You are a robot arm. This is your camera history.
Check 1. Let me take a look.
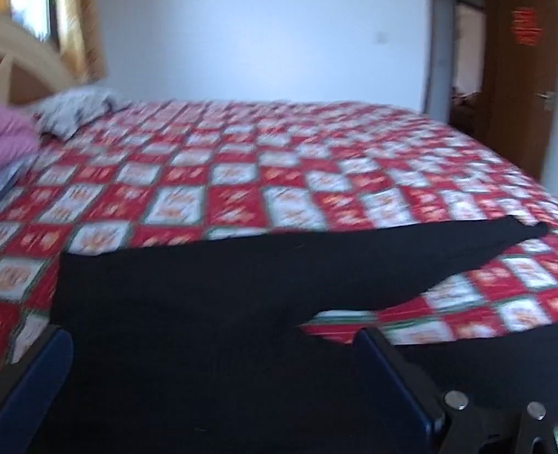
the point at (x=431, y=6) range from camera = 81.9 inches
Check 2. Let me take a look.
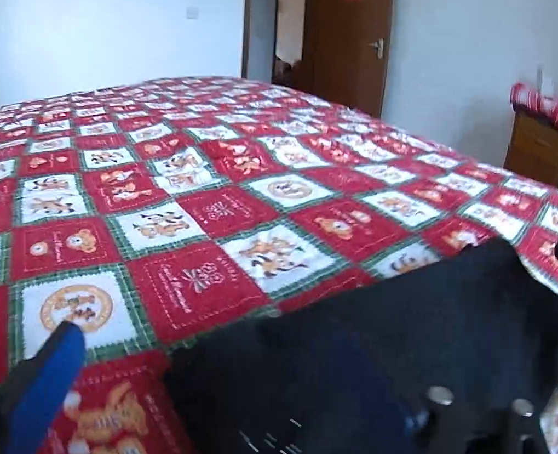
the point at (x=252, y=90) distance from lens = 42.9 inches
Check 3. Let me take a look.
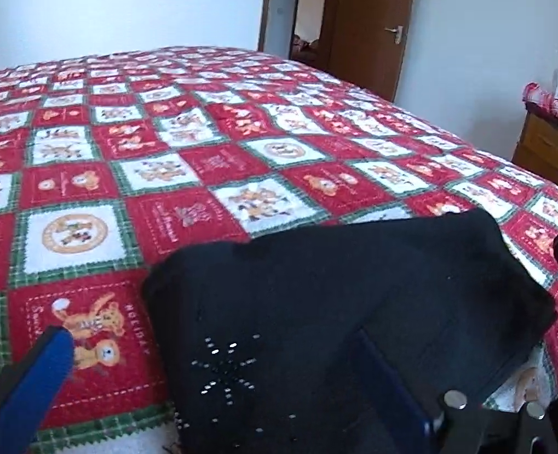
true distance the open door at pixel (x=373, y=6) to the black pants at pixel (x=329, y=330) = 114.9 inches
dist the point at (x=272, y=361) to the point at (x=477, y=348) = 5.2 inches
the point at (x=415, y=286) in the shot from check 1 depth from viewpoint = 15.6 inches
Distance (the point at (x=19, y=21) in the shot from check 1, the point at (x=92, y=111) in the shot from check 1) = 21.6 inches
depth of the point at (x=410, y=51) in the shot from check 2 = 85.1 inches
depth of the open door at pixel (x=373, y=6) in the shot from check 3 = 89.3 inches
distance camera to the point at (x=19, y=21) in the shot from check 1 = 32.8 inches
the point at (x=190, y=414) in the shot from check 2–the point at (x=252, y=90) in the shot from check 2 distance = 43.5 inches
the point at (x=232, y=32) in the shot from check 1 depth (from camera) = 80.0 inches
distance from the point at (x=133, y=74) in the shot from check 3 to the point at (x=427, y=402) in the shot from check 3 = 35.8 inches
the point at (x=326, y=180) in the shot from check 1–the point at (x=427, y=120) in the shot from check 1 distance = 37.5 inches
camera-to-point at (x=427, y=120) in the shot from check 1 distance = 52.9 inches
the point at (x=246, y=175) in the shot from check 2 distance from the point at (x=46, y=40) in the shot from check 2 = 80.5 inches
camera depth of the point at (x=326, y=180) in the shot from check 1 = 26.9 inches
